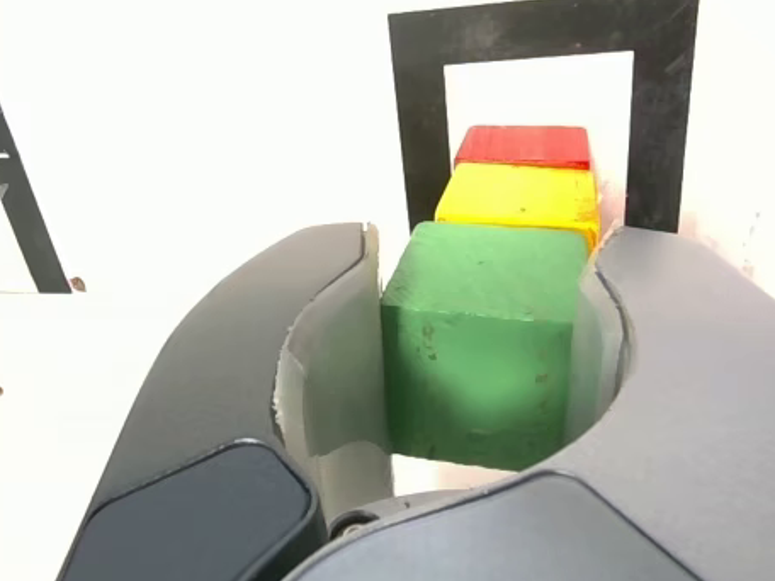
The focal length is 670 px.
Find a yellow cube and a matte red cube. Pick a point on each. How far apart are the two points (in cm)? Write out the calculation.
Yellow cube: pixel (483, 194), depth ≈ 17.4 cm
Matte red cube: pixel (537, 146), depth ≈ 20.7 cm
Offset in the image plane ≈ 3.0 cm
Depth offset = 20.7 − 17.4 = 3.3 cm
Total distance = √(offset in the image plane² + depth offset²) = √(3.0² + 3.3²) = 4.5 cm
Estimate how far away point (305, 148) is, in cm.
25.2
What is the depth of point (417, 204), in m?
0.252
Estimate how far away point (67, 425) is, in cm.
36.5
